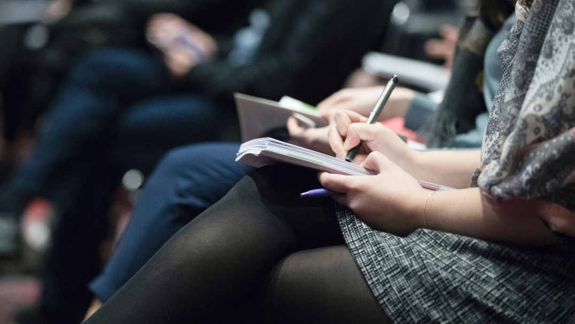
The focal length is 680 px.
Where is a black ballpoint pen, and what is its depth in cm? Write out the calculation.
Position in the image: (375, 113)
Edge pixels: (349, 161), (396, 74)
Span in pixels = √((396 − 349)² + (161 − 74)²) = 99 px
Real span ≈ 14.3 cm
Distance = focal length × real span ÷ span in pixels = 680 × 14.3 ÷ 99 = 98.2 cm
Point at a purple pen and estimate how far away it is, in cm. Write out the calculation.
Position in the image: (319, 193)
Edge pixels: (300, 194), (340, 192)
Span in pixels = √((340 − 300)² + (194 − 192)²) = 40 px
Real span ≈ 5.2 cm
Distance = focal length × real span ÷ span in pixels = 680 × 5.2 ÷ 40 = 88.4 cm
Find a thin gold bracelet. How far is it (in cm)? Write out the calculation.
Position in the image: (424, 209)
Edge pixels: (425, 228), (430, 193)
Span in pixels = √((430 − 425)² + (228 − 193)²) = 35 px
Real span ≈ 4.2 cm
Distance = focal length × real span ÷ span in pixels = 680 × 4.2 ÷ 35 = 81.6 cm
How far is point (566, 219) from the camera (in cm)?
74.1
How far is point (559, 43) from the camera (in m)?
0.74
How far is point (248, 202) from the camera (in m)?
0.86
